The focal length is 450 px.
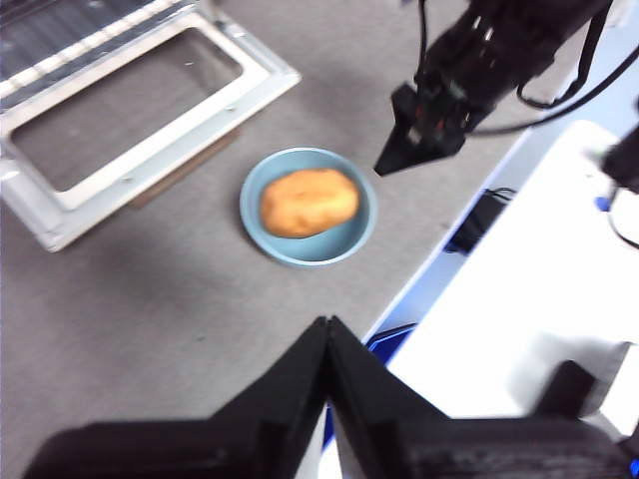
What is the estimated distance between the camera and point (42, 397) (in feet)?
1.22

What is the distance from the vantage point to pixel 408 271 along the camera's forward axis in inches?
18.09

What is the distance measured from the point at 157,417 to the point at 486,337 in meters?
0.30

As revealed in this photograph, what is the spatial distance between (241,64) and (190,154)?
125 mm

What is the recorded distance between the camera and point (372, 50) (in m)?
0.57

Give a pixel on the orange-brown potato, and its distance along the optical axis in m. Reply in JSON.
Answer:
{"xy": [308, 203], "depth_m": 0.411}

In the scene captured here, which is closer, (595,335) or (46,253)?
(46,253)

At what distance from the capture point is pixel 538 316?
1.489 ft

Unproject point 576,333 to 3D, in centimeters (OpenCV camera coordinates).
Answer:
(24.7, 9.3, 45.2)

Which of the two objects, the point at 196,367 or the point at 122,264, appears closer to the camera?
the point at 196,367

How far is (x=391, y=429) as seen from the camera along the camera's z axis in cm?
5.7

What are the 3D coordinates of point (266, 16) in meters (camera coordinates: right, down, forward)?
(-0.075, -0.277, 0.564)

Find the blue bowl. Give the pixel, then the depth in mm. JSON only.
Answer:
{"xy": [301, 254], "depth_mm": 442}

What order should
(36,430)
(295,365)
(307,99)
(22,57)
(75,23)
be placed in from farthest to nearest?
(307,99), (75,23), (22,57), (36,430), (295,365)

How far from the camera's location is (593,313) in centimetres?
46.2

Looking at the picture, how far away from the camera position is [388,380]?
9.2cm

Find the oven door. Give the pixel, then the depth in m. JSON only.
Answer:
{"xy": [151, 111], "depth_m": 0.490}

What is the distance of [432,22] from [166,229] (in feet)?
1.42

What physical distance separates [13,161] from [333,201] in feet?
0.93

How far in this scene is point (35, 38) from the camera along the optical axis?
41.4 centimetres
